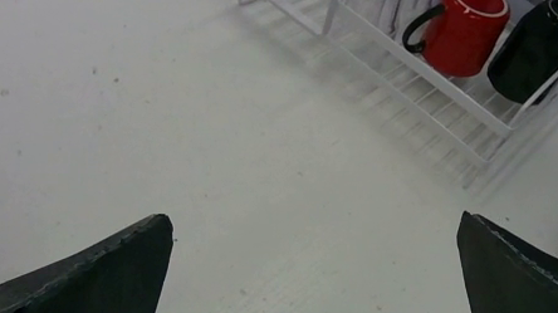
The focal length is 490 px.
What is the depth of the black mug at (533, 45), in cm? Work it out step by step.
Real size ≈ 6.9 cm
Edge pixels: (516, 27), (557, 69)
Size in pixels = √((557 - 516)² + (69 - 27)²) = 59 px
Distance from the camera = focal length · real size / size in pixels = 490 · 6.9 / 59 = 57.3 cm
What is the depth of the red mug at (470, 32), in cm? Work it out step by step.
Real size ≈ 8.7 cm
Edge pixels: (433, 8), (493, 47)
Size in pixels = √((493 - 433)² + (47 - 8)²) = 72 px
Distance from the camera = focal length · real size / size in pixels = 490 · 8.7 / 72 = 59.2 cm
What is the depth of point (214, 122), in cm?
53.9
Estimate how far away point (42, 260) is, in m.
0.41
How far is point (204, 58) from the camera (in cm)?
59.4
